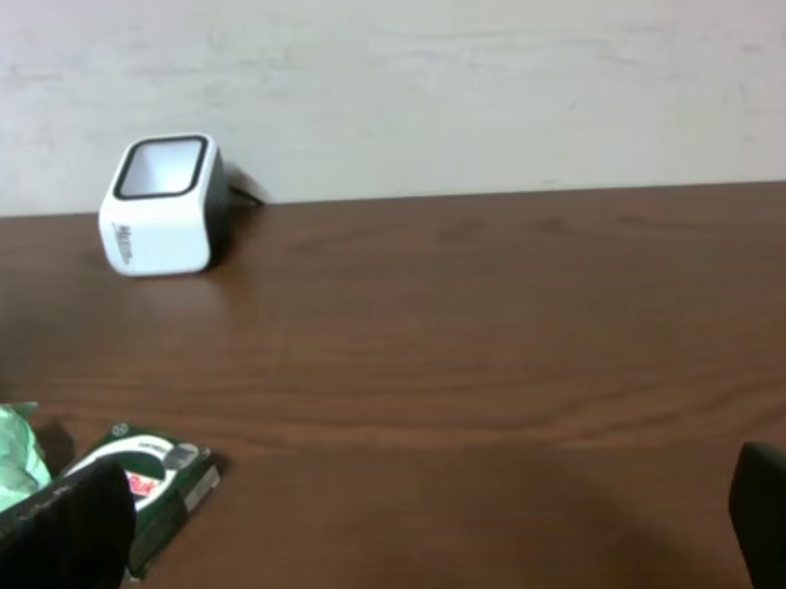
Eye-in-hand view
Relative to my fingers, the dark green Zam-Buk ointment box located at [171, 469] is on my left.
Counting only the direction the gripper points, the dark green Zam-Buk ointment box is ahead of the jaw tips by 15.0 cm.
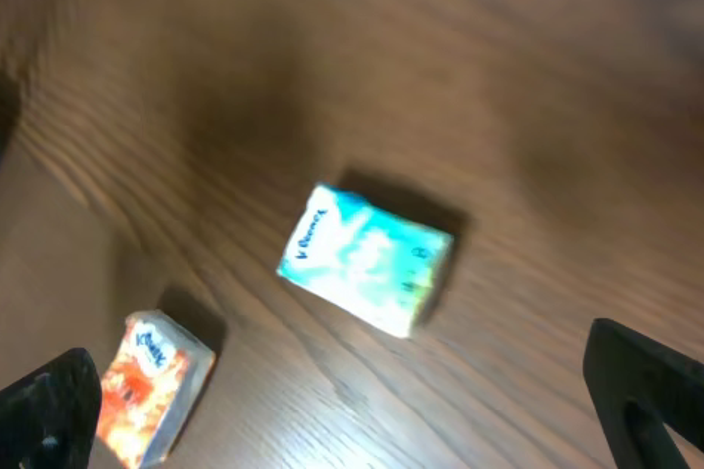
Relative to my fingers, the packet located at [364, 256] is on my right.
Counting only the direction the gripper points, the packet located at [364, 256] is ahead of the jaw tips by 12.1 cm.
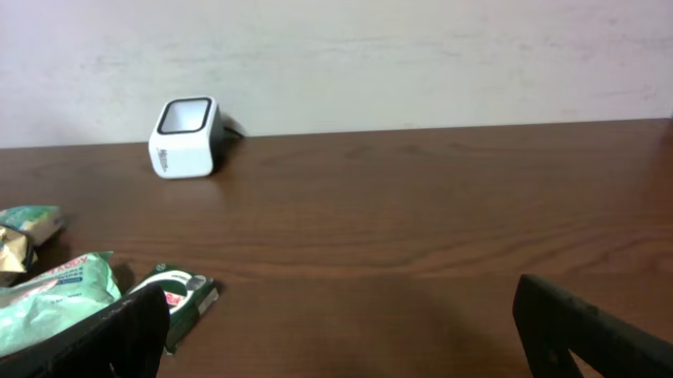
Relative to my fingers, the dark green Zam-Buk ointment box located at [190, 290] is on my left.
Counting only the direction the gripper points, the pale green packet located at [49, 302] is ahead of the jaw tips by 13.6 cm.
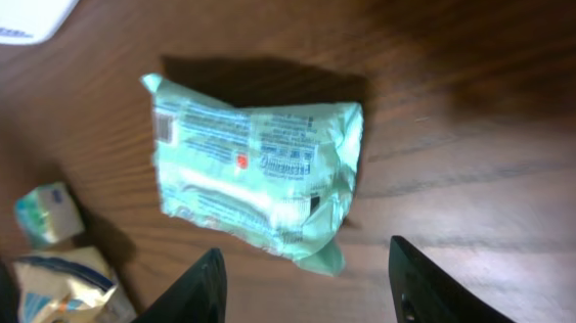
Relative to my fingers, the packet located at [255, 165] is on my left.
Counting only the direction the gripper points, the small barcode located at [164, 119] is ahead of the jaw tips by 7.6 cm.
